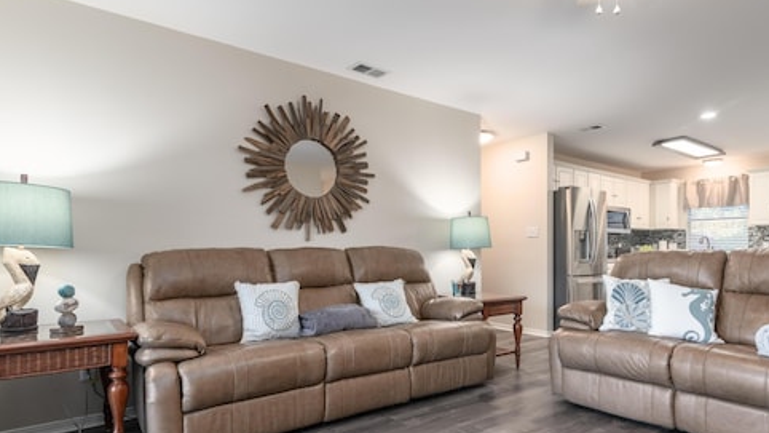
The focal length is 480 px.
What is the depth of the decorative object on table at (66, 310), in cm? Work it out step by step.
Endpoints: (67, 284), (68, 336)
Physical span ≈ 25.6 cm
Span in the image = sqrt((68 - 67)^2 + (336 - 284)^2) = 52 px
Distance = focal length * physical span / span in the image = 480 * 25.6 / 52 = 236.3 cm
